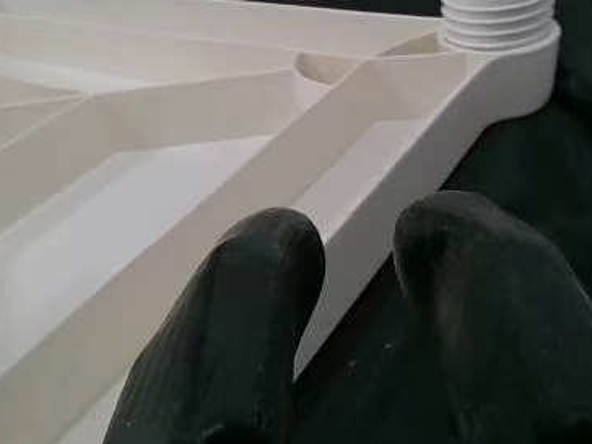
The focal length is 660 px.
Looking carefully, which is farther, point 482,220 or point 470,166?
point 470,166

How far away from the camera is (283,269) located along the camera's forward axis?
0.253 feet

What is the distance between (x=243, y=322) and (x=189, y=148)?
219 millimetres

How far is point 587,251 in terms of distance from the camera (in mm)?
211

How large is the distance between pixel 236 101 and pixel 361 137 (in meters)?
0.055

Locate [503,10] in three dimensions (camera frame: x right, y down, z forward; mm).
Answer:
(81, -82, 248)

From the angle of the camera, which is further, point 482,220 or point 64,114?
point 64,114

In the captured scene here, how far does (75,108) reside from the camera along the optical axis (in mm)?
280

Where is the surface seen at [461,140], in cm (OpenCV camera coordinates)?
(6.2, -3.1, 24.5)

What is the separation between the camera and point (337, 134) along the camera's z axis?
0.835 ft

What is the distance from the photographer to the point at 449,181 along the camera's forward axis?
0.245 m

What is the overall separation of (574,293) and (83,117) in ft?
0.819

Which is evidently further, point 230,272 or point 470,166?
point 470,166

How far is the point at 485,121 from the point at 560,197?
43mm

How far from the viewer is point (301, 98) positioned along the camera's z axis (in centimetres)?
27.0

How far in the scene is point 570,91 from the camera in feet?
0.939

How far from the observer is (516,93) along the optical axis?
26.3cm

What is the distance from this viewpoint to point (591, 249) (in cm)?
21.1

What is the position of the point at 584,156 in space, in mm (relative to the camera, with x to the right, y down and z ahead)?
(112, -25, 252)

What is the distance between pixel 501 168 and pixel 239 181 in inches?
4.05

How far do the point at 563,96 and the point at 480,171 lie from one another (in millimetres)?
72
